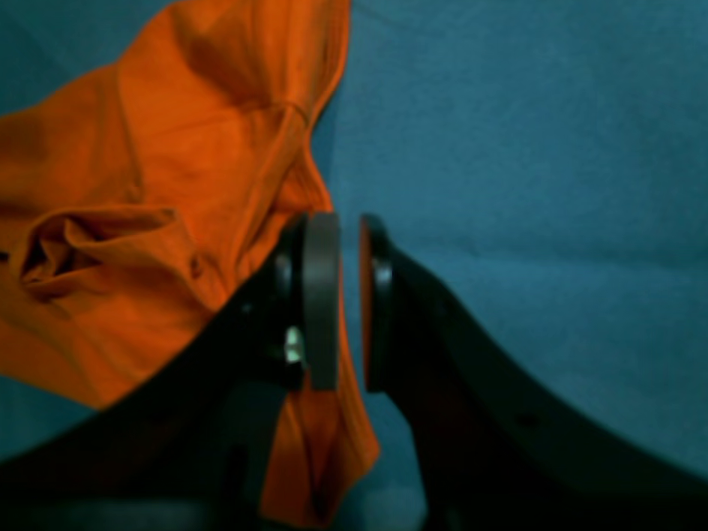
Question: Assess if pixel column 628, row 376 is at a larger distance from the camera than pixel column 32, row 73.
Answer: no

Question: Where along the depth axis is pixel column 593, row 185, counting from the camera?
Answer: 13.8 cm

Question: How far is pixel column 354, row 502 from where the picture was taken?
Answer: 15.1 cm

